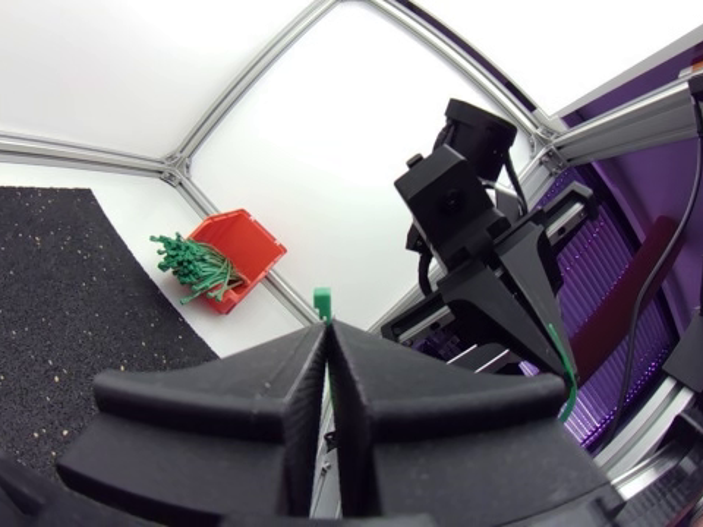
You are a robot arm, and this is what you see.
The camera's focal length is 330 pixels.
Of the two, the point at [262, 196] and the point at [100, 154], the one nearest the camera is the point at [100, 154].
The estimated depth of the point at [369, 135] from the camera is 77.2 centimetres.
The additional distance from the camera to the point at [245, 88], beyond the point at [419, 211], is 58.1 centimetres.
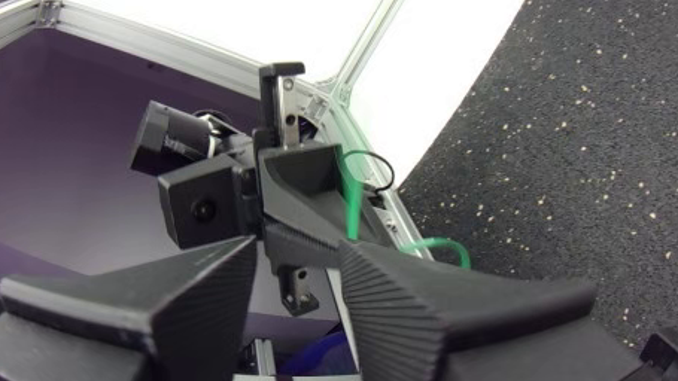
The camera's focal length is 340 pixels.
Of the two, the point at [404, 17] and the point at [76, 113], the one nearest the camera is the point at [404, 17].
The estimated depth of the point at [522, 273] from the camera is 32.7 centimetres.
